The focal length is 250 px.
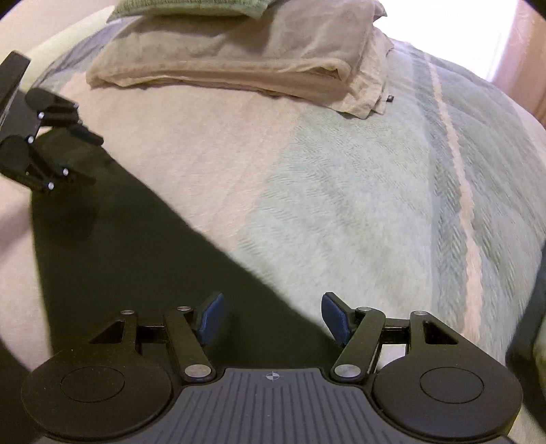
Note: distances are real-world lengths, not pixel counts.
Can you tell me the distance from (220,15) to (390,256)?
1.604 feet

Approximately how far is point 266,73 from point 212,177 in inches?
8.72

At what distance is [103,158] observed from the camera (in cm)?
33.1

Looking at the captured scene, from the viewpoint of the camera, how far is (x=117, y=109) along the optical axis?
16.88 inches

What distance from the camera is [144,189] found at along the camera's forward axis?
28.7 cm

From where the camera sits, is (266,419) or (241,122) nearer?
(266,419)

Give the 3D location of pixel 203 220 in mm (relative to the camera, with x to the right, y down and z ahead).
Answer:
(-66, -10, 261)

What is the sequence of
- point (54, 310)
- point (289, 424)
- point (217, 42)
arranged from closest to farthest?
1. point (289, 424)
2. point (54, 310)
3. point (217, 42)

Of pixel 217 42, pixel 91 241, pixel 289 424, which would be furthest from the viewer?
pixel 217 42

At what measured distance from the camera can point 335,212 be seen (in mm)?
262

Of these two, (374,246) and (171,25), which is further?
(171,25)

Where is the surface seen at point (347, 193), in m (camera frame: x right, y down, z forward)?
(0.090, -0.041, 0.276)

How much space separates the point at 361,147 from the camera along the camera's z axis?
32.2 cm

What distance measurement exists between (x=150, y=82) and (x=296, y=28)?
1.138 ft

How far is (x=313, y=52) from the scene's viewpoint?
13.38 inches

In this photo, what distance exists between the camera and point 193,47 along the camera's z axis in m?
0.40

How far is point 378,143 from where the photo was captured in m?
0.33

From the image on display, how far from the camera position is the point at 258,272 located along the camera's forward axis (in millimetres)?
227

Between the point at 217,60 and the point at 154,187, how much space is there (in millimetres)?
284

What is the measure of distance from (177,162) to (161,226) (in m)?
0.10

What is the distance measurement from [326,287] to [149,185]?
236 mm

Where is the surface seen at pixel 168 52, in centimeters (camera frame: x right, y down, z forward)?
(-20.5, -37.0, 41.2)

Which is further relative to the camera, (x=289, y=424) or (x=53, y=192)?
(x=53, y=192)
